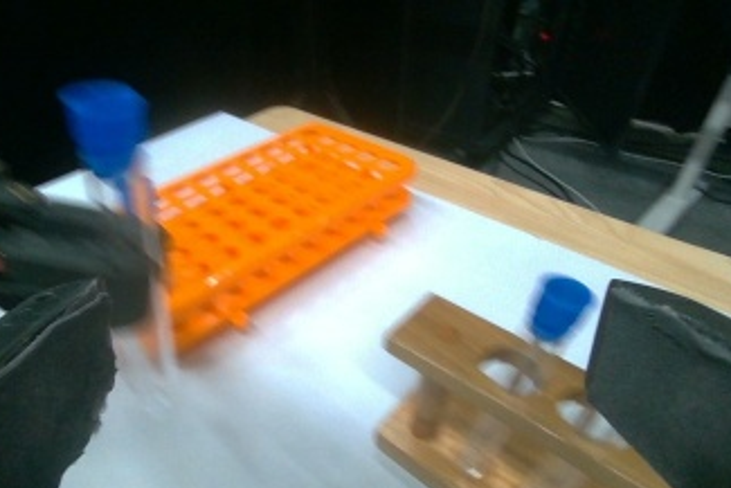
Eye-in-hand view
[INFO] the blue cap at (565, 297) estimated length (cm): 2.1
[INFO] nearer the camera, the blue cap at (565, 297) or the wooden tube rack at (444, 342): blue cap
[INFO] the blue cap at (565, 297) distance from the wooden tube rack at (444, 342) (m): 0.051
